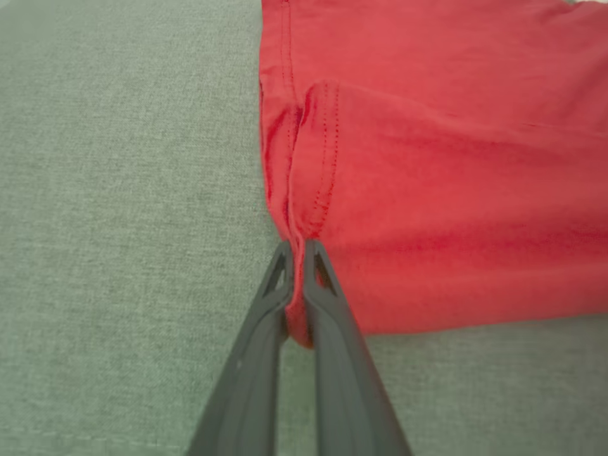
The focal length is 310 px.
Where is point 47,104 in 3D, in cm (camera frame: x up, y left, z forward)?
(6.6, 13.6, 15.9)

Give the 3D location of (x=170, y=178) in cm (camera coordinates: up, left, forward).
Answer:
(2.2, 5.8, 13.4)

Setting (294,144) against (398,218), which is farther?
(294,144)

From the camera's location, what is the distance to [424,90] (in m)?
0.169

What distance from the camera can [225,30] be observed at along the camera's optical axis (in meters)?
0.200

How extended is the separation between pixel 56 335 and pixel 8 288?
3.0 cm

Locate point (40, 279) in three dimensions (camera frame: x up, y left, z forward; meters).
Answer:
(-0.020, 0.100, 0.111)

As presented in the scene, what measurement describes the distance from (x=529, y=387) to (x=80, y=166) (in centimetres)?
19.7

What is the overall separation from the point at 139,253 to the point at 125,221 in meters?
0.016

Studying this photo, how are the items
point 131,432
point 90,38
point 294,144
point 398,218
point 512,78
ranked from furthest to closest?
point 90,38 → point 512,78 → point 294,144 → point 398,218 → point 131,432

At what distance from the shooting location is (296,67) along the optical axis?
0.175 m

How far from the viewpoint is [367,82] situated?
17.1 cm

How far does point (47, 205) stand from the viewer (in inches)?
4.97

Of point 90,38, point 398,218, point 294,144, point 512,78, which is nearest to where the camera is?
point 398,218

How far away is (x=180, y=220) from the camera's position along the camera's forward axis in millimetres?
124

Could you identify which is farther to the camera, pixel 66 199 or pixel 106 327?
pixel 66 199

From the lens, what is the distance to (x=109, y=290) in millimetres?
110

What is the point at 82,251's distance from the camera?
0.384 ft

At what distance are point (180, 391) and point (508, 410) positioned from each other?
4.17 inches

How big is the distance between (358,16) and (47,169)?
0.662 feet

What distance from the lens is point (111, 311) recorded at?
107 millimetres

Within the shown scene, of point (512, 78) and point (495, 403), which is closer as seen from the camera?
point (495, 403)

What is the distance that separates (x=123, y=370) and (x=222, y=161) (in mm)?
91
